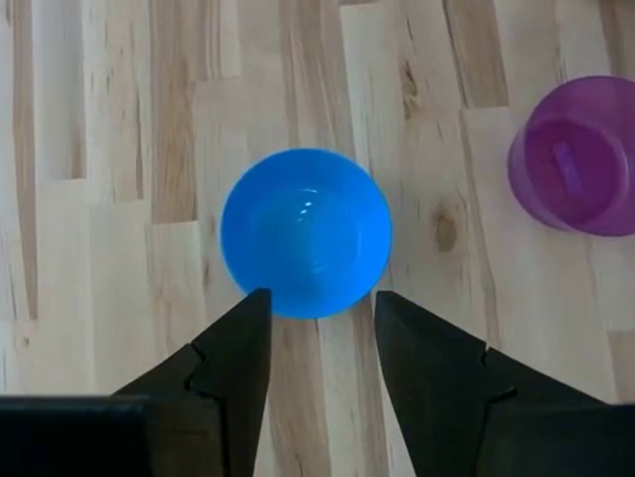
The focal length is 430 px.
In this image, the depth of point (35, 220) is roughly 334 mm.
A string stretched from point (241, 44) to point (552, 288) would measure 324 mm.
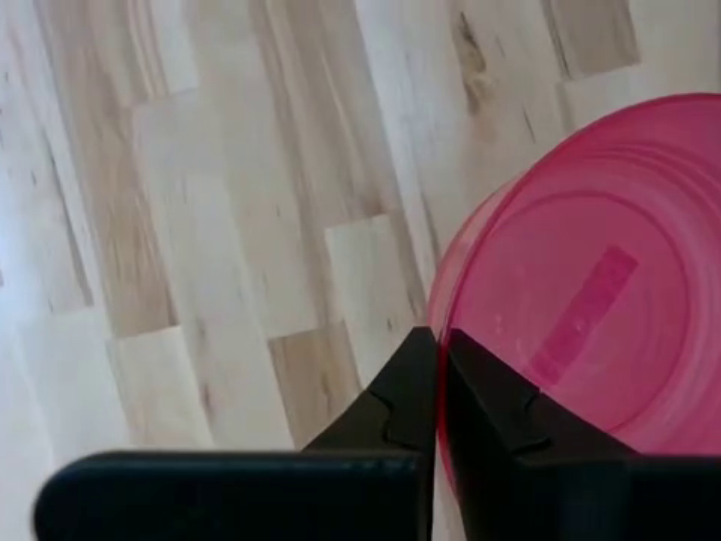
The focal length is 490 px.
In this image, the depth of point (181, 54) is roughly 260 mm.
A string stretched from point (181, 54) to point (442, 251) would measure 170 mm.
